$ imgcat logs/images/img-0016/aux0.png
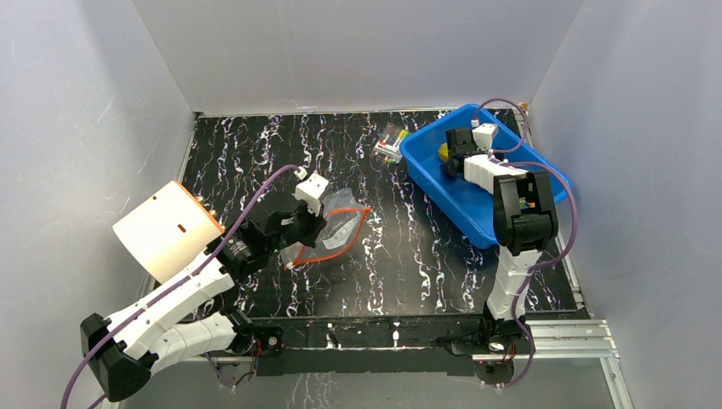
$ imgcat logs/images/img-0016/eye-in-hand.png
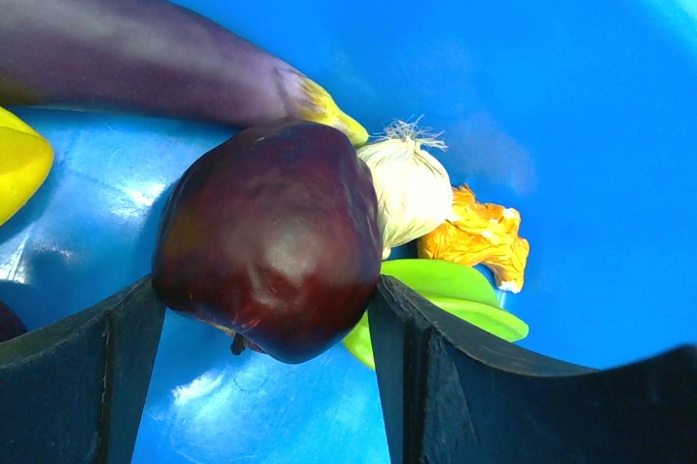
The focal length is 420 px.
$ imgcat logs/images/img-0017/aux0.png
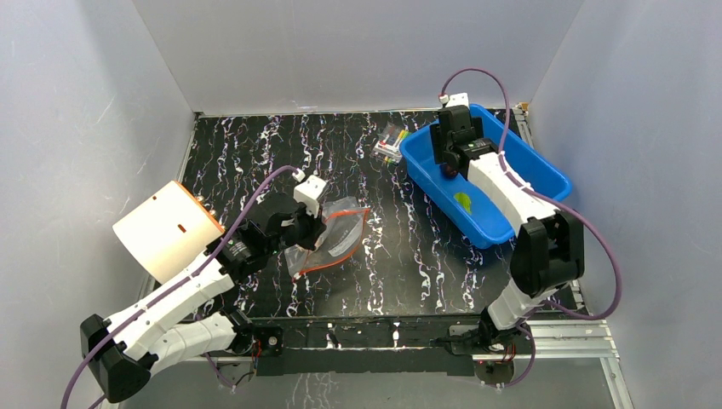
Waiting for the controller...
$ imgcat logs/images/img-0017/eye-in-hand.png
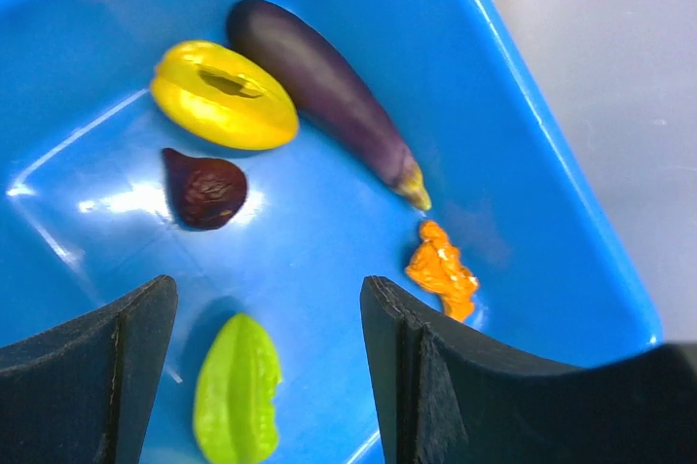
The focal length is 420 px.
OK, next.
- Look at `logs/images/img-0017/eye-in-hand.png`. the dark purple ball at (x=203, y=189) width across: 5.2 centimetres
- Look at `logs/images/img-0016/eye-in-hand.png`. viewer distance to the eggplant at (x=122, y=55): 13.0 centimetres
